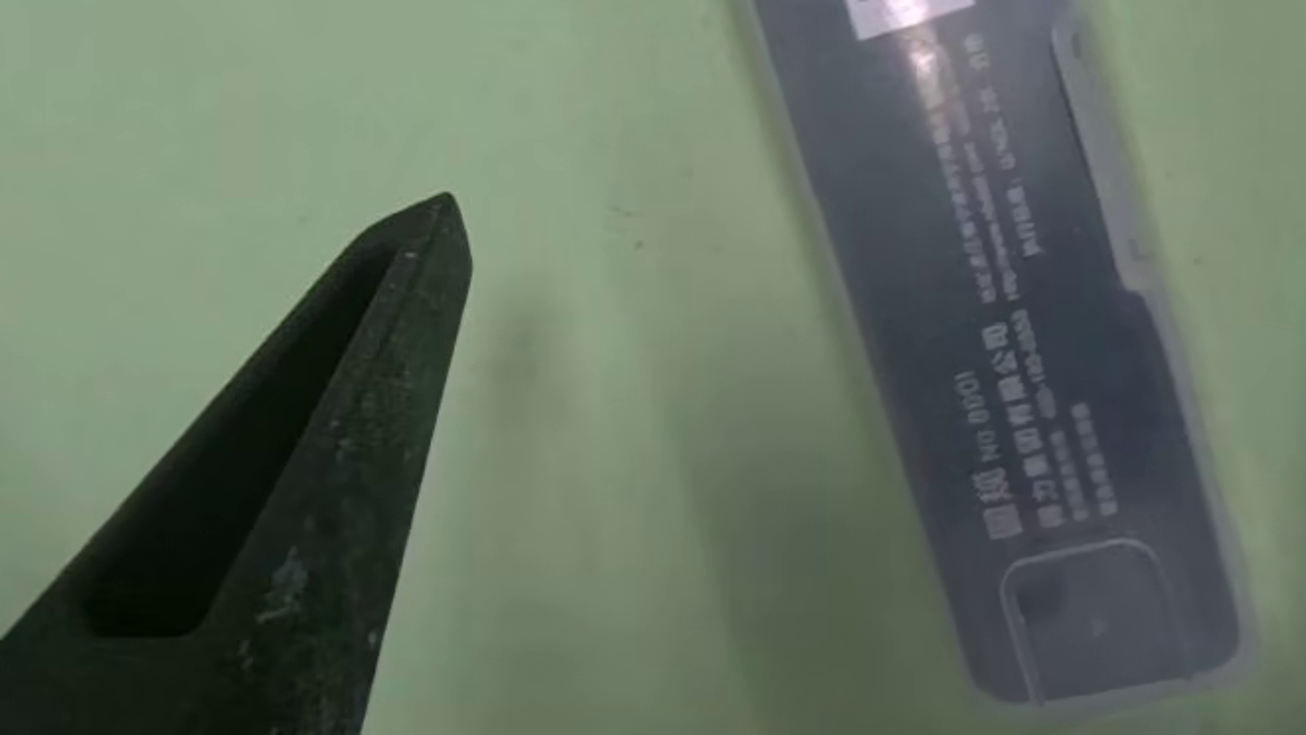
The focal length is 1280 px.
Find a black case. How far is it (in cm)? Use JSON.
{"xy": [955, 161], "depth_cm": 13.3}
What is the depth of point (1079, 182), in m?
0.13
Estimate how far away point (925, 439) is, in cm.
14.1
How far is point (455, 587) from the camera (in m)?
0.18
